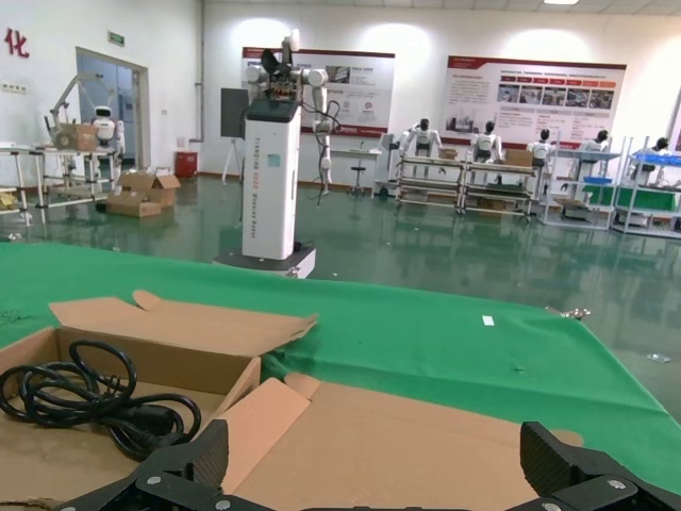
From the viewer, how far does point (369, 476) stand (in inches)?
12.83

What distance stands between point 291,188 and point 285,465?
233.7 centimetres

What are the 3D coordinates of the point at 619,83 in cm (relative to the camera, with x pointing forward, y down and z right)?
(602.9, -255.2, 405.2)

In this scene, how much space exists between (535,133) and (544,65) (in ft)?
3.20

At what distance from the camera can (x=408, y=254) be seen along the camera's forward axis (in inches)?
154.57

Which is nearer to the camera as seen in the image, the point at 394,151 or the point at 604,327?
the point at 604,327

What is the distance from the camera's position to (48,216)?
4293mm

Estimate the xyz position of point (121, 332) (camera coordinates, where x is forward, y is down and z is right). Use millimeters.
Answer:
(476, 86, -254)

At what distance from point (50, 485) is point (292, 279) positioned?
20.59 inches

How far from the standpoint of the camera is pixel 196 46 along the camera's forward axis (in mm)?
6864

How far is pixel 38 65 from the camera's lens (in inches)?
182.14

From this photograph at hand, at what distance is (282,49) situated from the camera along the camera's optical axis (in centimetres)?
253.0

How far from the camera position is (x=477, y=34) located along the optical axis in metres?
6.19

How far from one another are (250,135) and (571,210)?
5.16 m

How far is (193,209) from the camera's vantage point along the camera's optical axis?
5123 millimetres

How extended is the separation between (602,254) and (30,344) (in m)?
5.04

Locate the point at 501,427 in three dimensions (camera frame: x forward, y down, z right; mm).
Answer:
(423, 173, 162)

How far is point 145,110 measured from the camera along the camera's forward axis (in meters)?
6.15

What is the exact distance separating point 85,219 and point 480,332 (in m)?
4.71

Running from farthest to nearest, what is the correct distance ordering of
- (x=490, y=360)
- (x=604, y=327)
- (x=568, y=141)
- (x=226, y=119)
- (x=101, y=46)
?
(x=226, y=119)
(x=568, y=141)
(x=101, y=46)
(x=604, y=327)
(x=490, y=360)

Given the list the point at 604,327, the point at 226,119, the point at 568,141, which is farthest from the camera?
the point at 226,119

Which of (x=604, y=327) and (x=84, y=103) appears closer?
(x=604, y=327)

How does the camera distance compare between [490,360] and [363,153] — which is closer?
[490,360]
